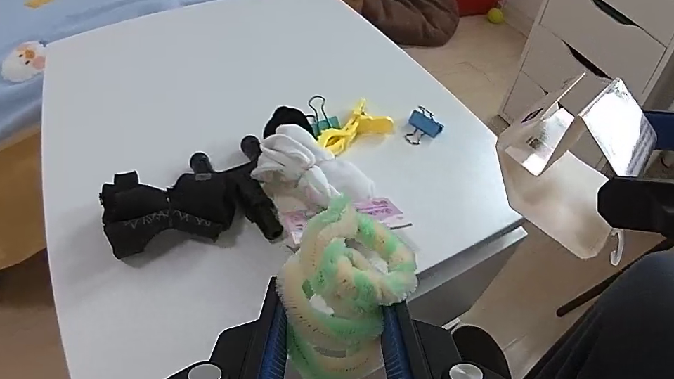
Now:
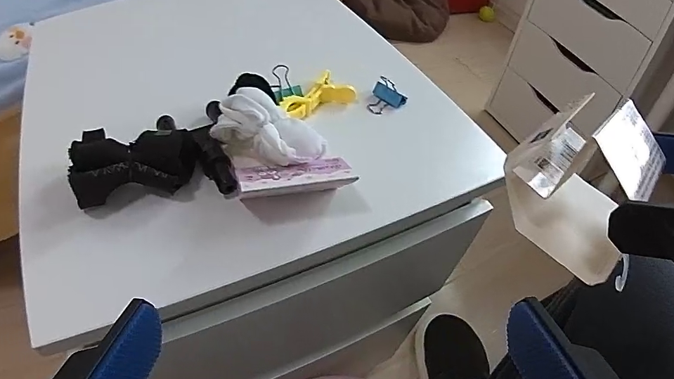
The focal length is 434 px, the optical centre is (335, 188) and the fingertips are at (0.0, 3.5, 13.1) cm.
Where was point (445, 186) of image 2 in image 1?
[487, 219]
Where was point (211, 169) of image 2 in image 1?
[254, 213]
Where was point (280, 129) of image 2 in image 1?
[327, 172]
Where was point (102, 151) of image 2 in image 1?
[139, 200]
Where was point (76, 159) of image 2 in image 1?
[111, 207]
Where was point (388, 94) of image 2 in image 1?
[424, 123]
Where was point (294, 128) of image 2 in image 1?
[341, 171]
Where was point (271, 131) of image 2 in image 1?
[318, 175]
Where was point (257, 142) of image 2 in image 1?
[303, 186]
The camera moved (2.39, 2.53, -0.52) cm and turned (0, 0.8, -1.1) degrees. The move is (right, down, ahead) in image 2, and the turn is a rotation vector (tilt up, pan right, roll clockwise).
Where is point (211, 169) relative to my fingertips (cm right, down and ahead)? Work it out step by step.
Same point in image 1: (254, 213)
Lens distortion: small
With the camera's turn undone = (254, 213) rotated by (0, -0.8, 1.1) degrees = (247, 211)
Shift in y = 211 - 169 = 42 px
Pixels from centre = 211 - 188 = 23 px
Depth = (focal length * move down - pixels from centre * move ahead) / shift = (434 * 2.53 - 23 * (-0.52)) / 42 = (1098.02 - (-11.96)) / 42 = 1109.98 / 42 = 26.4 cm
Right of the camera ≈ -7.7 cm
Down from the camera ≈ -1.2 cm
Offset = (right, down, depth) - fingertips = (-7.7, -1.2, 26.4) - (0.0, 3.5, 13.1) = (-7.7, -4.7, 13.3) cm
Between the fingers? no
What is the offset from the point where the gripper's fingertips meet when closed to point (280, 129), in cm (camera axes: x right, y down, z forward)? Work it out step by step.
Same point in image 1: (327, 172)
Lens distortion: small
With the camera's turn undone = (327, 172) rotated by (0, -0.8, 1.1) degrees = (321, 172)
Shift in y = 172 - 129 = 43 px
Pixels from centre = 172 - 188 = -16 px
Depth = (focal length * move down - pixels from centre * move ahead) / shift = (434 * 2.53 - (-16) * (-0.52)) / 43 = (1098.02 - 8.32) / 43 = 1089.7 / 43 = 25.3 cm
Right of the camera = (x - centre x) * depth / focal length = (280 - 335) * 25.3 / 434 = -3.2 cm
Down from the camera = (y - centre y) * depth / focal length = (129 - 188) * 25.3 / 434 = -3.4 cm
Offset = (right, down, depth) - fingertips = (-3.2, -3.4, 25.3) - (0.0, 3.5, 13.1) = (-3.2, -6.9, 12.2) cm
Between the fingers? no
